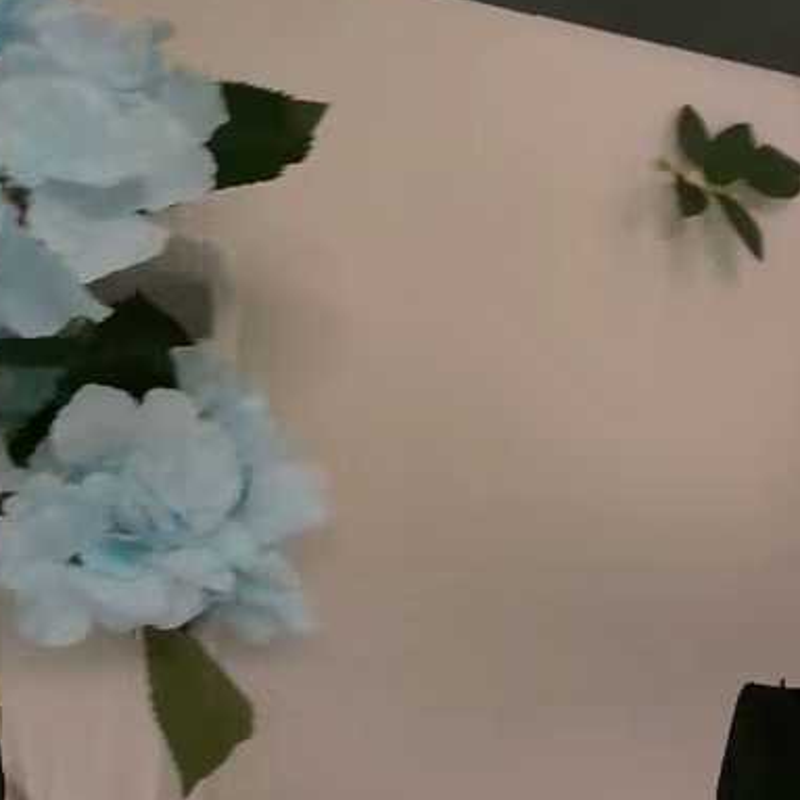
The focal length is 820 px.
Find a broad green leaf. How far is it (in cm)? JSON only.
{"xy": [201, 715], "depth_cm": 36.0}
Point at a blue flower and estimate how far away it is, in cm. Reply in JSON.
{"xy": [166, 506], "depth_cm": 34.1}
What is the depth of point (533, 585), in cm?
49.1
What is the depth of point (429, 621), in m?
0.465
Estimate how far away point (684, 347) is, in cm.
54.4
